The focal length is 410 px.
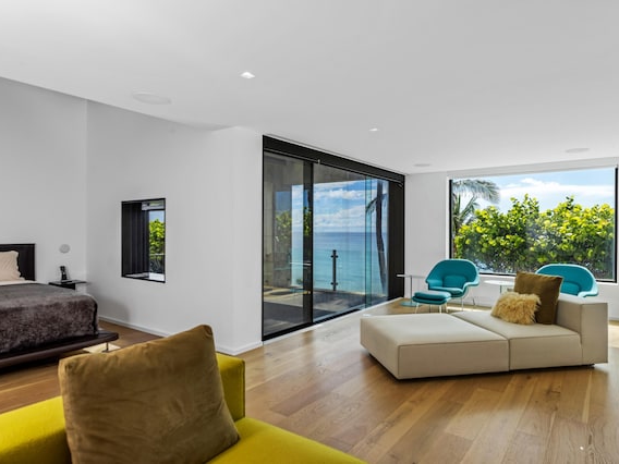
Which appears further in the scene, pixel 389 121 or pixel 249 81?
pixel 389 121

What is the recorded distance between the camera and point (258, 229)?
453 centimetres

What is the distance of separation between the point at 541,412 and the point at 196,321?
3.42m

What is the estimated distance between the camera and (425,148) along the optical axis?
17.2 ft

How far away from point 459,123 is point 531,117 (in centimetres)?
65

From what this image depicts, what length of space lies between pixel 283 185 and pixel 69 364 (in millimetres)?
3829

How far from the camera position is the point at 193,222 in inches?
182

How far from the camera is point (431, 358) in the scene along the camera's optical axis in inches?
136

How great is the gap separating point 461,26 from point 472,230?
5569mm

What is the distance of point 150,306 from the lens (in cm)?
517

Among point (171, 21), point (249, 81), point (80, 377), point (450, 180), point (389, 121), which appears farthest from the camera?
point (450, 180)

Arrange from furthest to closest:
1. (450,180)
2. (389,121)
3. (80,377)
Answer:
(450,180)
(389,121)
(80,377)

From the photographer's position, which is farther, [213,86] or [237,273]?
[237,273]

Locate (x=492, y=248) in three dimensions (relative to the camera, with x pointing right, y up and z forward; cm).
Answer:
(319, -29, 697)

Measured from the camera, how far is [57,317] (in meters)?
4.13

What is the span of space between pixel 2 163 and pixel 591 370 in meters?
7.37

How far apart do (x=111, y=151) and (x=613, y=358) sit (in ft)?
21.6

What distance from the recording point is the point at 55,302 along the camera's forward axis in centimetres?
416

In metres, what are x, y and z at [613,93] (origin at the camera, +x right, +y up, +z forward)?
(2.38, 1.09, 3.09)

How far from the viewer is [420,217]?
742cm

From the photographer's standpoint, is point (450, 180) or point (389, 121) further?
point (450, 180)

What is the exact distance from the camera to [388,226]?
7.35m

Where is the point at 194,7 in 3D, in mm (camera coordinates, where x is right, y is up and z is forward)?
(-551, 1083, 1974)
